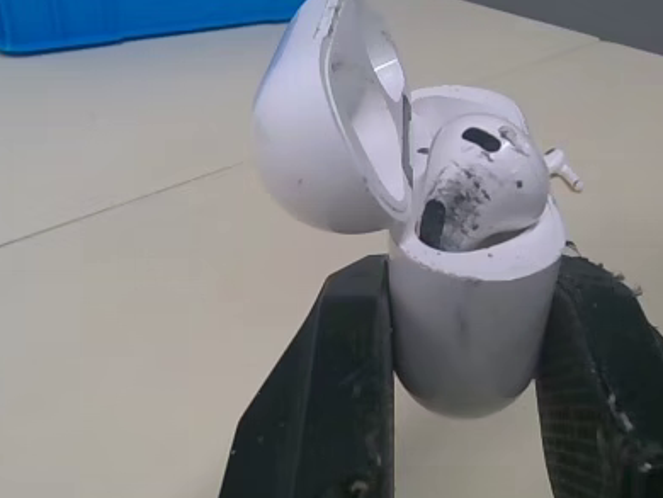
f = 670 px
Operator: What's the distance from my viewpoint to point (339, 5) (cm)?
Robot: 7.6 cm.
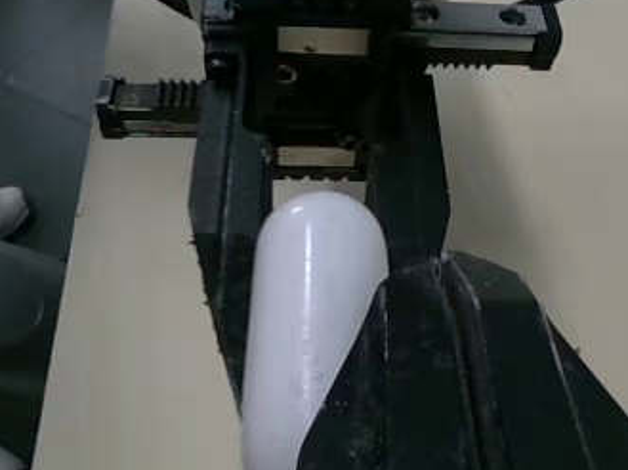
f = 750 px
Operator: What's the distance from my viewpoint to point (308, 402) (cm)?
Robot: 8.8 cm.
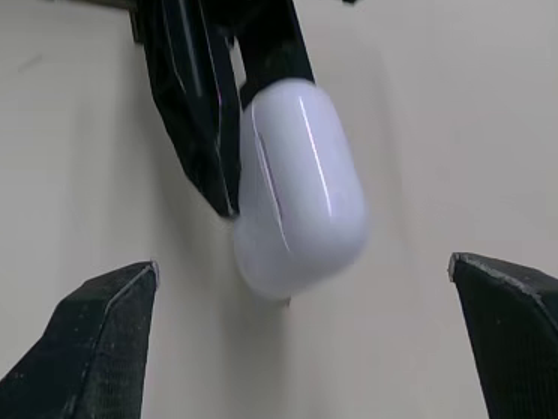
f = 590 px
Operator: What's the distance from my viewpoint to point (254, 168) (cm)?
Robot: 15.5 cm.
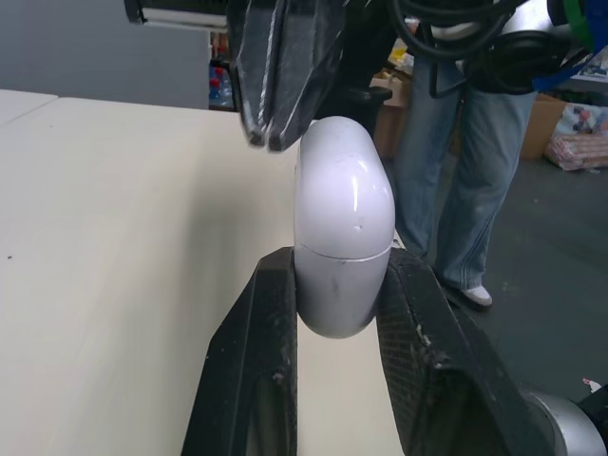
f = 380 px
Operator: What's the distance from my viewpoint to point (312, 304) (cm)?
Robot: 7.8 cm.
